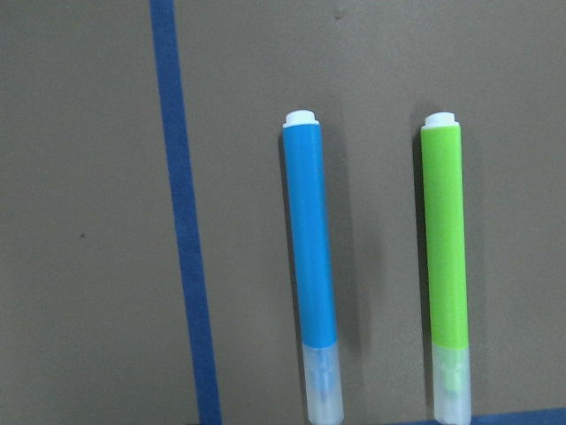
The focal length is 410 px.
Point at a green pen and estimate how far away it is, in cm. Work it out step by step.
Position in the image: (440, 148)
Opposite edges: (428, 269), (465, 268)
Size in the image = sqrt((465 - 428)^2 + (269 - 268)^2) = 37 px
Real size ≈ 1.5 cm
Distance from the camera = focal length * real size / size in the image = 410 * 1.5 / 37 = 16.6 cm
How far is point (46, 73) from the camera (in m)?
0.172
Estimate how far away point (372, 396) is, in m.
0.184
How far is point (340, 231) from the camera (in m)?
0.178
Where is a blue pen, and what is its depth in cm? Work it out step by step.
Position in the image: (302, 128)
Opposite edges: (295, 269), (329, 266)
Size in the image = sqrt((329 - 295)^2 + (269 - 266)^2) = 34 px
Real size ≈ 1.4 cm
Distance from the camera = focal length * real size / size in the image = 410 * 1.4 / 34 = 16.9 cm
